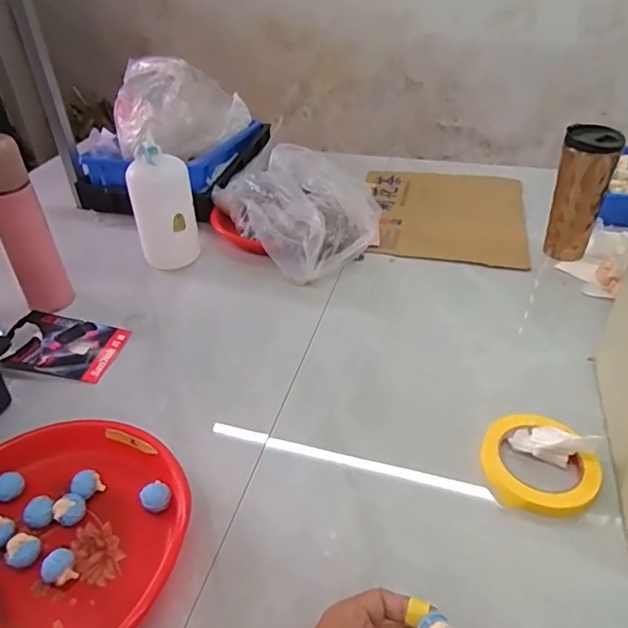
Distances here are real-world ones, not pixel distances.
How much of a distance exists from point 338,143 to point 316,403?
1.816 metres

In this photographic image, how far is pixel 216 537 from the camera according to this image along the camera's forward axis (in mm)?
494

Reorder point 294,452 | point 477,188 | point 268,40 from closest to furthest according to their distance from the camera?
point 294,452, point 477,188, point 268,40

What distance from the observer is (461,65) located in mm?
1956

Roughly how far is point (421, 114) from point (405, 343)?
5.601ft

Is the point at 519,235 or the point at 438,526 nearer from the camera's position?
the point at 438,526

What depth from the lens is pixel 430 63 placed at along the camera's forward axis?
199.3 centimetres

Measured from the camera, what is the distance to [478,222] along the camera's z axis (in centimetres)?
92.5

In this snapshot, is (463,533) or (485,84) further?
(485,84)

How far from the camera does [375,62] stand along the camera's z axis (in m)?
2.000

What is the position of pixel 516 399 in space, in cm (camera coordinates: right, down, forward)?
(23.7, 9.9, 62.0)

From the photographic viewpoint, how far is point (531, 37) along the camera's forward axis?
1852 millimetres

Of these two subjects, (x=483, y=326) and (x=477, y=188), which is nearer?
(x=483, y=326)

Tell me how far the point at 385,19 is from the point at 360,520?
1914 millimetres

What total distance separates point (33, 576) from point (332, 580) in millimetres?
263

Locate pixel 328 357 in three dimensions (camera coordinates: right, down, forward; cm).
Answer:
(1.8, 5.6, 67.8)

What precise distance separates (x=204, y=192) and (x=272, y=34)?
144.4 cm

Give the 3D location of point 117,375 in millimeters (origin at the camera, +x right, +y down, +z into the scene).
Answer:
(-249, 78, 656)

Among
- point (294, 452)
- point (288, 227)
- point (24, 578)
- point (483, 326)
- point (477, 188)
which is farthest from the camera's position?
point (477, 188)

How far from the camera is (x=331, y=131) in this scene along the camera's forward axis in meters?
2.194

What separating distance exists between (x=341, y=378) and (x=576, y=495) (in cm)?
27.4

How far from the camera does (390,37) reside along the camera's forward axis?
194.8 centimetres

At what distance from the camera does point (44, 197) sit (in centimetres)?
119.4
